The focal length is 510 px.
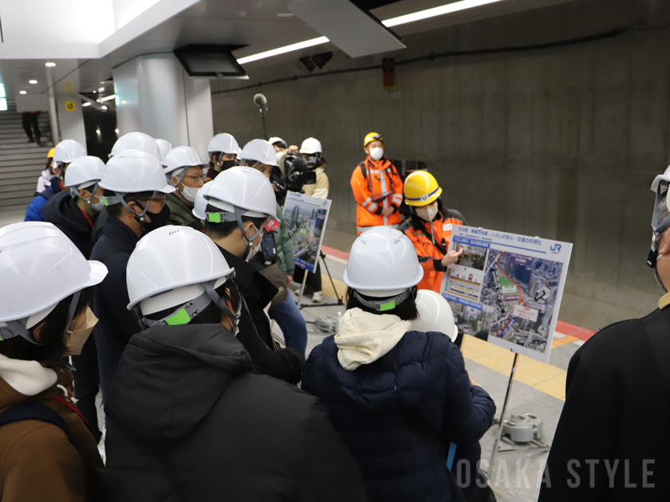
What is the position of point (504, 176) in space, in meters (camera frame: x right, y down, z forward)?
(2.50, -1.10, 7.48)

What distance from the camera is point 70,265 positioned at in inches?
60.6

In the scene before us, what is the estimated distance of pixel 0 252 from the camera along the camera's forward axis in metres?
1.43

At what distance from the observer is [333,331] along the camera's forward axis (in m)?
5.55

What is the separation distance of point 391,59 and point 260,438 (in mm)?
9290

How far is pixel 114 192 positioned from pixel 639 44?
564cm

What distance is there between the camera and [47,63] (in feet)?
25.9

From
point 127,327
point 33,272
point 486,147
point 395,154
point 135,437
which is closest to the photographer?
point 135,437

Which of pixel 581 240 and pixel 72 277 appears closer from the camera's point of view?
pixel 72 277

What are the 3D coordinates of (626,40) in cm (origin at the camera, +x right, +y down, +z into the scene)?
(326, -236, 567)

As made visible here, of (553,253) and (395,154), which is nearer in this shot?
(553,253)

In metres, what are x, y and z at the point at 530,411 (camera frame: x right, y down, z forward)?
(1.49, 1.22, 3.86)

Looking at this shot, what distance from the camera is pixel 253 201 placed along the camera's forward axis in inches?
99.8

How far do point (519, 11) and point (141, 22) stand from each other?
477cm

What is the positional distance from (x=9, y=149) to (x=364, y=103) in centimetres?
1784

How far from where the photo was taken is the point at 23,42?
7.13 meters

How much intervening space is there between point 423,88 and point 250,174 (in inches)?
273

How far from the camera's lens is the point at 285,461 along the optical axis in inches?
42.9

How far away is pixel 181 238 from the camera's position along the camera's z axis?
1.65 meters

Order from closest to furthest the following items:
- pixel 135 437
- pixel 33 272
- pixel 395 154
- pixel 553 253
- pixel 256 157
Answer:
1. pixel 135 437
2. pixel 33 272
3. pixel 553 253
4. pixel 256 157
5. pixel 395 154

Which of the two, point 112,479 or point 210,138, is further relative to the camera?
point 210,138

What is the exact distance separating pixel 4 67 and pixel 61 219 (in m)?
5.84

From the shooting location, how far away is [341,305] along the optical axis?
6512 mm
